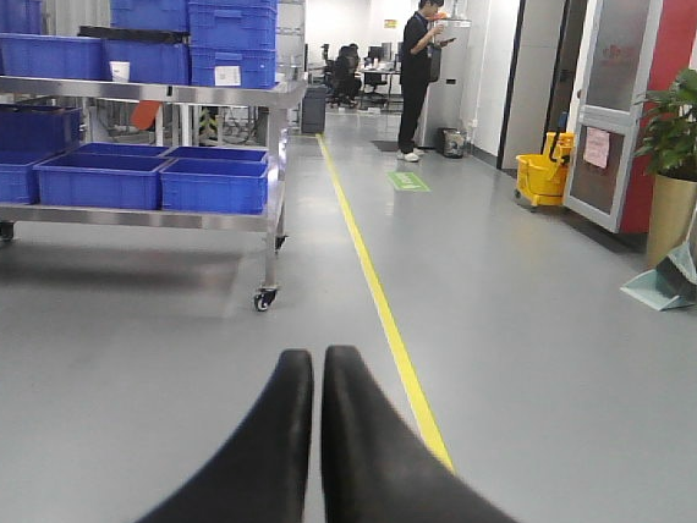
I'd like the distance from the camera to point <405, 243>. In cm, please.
339.7 centimetres
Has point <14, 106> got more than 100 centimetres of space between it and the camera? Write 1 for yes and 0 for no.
1
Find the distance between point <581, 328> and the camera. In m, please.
2.508 metres
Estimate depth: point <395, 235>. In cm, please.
353.8 centimetres
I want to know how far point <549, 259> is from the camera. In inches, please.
130.3 inches
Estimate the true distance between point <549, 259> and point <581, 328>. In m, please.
0.861 metres
